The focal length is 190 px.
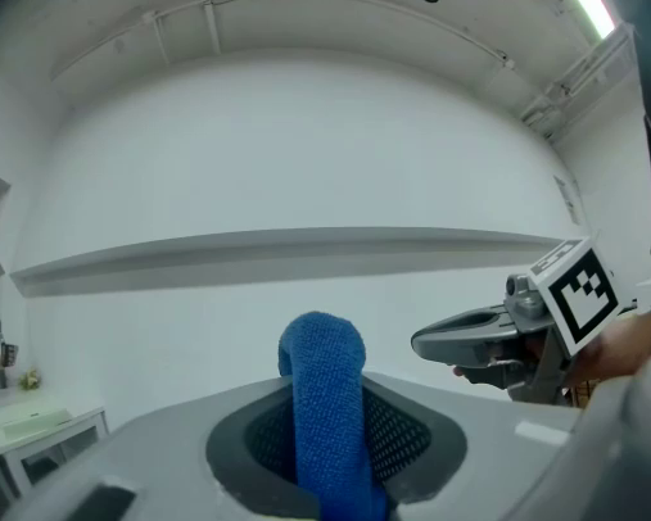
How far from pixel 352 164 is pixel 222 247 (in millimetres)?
636

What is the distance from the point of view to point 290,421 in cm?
6.8

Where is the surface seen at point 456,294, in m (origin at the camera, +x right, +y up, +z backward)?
(0.662, -0.163, -0.855)

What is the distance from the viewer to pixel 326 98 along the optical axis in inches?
35.70

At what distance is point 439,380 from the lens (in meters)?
0.72

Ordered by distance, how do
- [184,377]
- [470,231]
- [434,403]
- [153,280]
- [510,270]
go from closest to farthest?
1. [434,403]
2. [184,377]
3. [153,280]
4. [470,231]
5. [510,270]

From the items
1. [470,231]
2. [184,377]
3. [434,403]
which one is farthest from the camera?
[470,231]

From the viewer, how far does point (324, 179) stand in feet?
2.44

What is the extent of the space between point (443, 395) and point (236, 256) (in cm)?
84.1

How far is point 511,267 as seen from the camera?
3.175 ft

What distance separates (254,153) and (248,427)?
905mm

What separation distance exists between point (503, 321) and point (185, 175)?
40.36 inches

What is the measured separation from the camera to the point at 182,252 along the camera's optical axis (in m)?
0.75

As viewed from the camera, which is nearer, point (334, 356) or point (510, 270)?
point (334, 356)

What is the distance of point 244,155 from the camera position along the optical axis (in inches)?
29.15

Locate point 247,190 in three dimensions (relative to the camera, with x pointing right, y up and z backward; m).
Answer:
(-0.294, 0.267, -0.696)

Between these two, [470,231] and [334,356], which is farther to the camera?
[470,231]

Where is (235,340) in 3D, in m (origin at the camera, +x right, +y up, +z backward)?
(-0.359, -0.313, -0.693)

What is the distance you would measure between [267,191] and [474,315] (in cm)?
72.2

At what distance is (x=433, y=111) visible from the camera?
102.5cm

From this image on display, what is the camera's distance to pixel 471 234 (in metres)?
0.85

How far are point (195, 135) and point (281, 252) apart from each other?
716 millimetres

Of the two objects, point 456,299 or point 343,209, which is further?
point 456,299
